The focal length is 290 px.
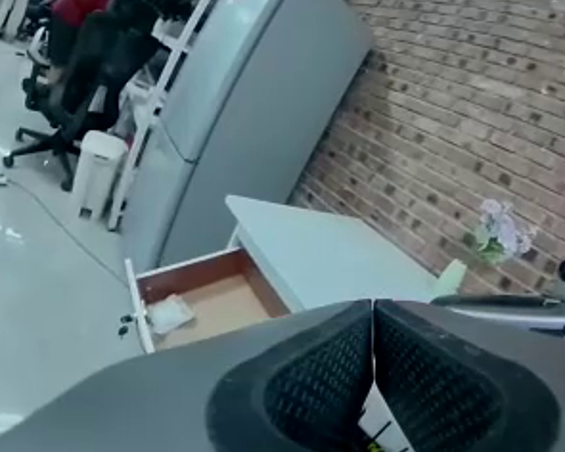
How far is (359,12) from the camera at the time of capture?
4.300ft

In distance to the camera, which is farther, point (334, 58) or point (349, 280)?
point (334, 58)

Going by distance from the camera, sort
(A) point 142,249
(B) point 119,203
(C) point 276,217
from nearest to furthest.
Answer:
(C) point 276,217 < (A) point 142,249 < (B) point 119,203

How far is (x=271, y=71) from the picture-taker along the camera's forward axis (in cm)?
100.9

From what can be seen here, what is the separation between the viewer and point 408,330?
82mm

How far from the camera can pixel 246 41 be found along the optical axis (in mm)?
894

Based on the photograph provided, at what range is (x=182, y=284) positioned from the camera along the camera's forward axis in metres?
0.85

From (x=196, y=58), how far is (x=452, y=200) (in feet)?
4.04

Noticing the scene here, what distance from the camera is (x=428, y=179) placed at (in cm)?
99.0

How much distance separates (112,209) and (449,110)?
70.62 inches

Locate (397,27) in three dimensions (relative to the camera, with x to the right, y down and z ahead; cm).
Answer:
(51.9, -96.8, 111.5)

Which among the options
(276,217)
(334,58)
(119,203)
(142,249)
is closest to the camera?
(276,217)

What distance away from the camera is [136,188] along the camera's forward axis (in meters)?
1.49

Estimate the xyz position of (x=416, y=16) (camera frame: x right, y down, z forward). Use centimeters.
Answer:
(59.3, -99.8, 103.4)

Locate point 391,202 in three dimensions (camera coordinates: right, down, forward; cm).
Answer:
(43.4, -8.8, 110.7)

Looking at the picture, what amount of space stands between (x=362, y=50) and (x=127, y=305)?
156.8 centimetres

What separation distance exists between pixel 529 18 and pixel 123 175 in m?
2.06

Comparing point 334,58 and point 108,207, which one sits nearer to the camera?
point 334,58

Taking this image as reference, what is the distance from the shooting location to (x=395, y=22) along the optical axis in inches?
44.35

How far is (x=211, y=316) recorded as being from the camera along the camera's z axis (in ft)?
2.68

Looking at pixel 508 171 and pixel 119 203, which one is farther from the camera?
pixel 119 203

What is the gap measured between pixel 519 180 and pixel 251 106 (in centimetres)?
101.5

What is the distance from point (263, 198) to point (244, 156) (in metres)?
0.26
